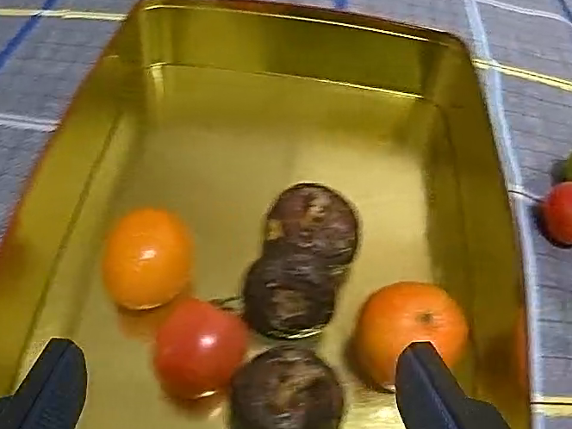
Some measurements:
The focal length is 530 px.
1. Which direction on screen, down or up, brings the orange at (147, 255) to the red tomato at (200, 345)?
Down
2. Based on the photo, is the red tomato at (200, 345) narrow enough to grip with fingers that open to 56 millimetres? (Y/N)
Y
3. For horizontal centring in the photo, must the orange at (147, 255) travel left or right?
Right
